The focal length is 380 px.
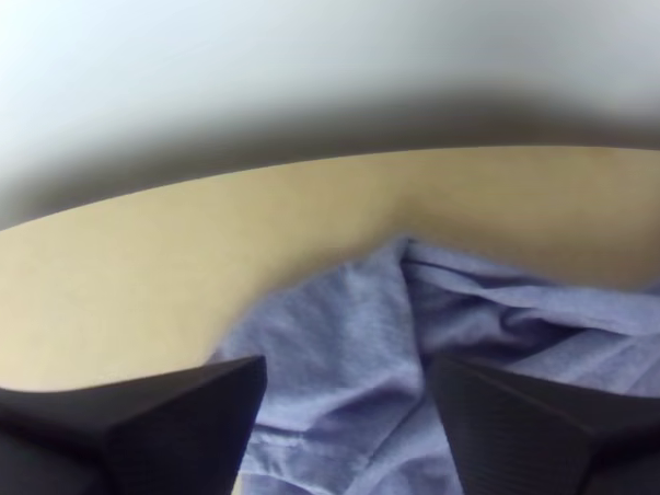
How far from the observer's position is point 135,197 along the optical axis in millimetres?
204

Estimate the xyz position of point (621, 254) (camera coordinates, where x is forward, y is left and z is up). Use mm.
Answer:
(222, -218, -2)

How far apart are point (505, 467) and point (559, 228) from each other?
0.698ft

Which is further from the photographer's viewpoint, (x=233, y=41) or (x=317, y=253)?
(x=233, y=41)

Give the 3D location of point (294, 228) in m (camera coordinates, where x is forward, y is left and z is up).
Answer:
(0.205, 0.019, 0.010)

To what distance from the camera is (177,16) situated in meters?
0.215

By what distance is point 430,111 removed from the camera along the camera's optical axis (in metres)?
0.363

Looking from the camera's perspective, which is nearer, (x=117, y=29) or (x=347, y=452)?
(x=347, y=452)

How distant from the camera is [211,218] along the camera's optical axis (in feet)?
0.664

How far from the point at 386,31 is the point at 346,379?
0.259 metres

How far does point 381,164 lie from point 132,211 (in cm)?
15.2

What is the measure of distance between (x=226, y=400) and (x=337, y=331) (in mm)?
96

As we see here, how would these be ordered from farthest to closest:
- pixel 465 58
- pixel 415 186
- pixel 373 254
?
pixel 465 58, pixel 415 186, pixel 373 254

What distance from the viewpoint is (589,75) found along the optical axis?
12.99 inches

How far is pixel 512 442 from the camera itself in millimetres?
58

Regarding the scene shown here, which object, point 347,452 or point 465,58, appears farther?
point 465,58

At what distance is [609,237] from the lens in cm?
22.7

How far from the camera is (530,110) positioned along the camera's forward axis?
38.3 cm

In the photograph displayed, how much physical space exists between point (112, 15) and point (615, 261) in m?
0.400

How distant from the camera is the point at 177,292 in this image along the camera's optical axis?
0.184 metres

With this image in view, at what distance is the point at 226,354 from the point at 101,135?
0.832ft

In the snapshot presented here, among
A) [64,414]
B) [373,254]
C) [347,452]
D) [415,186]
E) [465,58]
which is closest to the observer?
[64,414]

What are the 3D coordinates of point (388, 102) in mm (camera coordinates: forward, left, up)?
(343, -55, 140)
